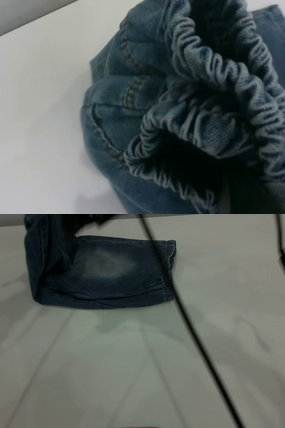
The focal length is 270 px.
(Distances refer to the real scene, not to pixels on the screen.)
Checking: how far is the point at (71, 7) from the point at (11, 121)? 17.5cm.
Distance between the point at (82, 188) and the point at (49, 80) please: 13.9cm.
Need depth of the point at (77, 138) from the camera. 31.8cm.
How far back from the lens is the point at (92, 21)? 37.6cm.
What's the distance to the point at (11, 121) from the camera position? 32.7cm.
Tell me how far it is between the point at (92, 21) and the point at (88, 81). 9.3cm.
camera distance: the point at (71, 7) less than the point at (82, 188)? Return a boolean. False
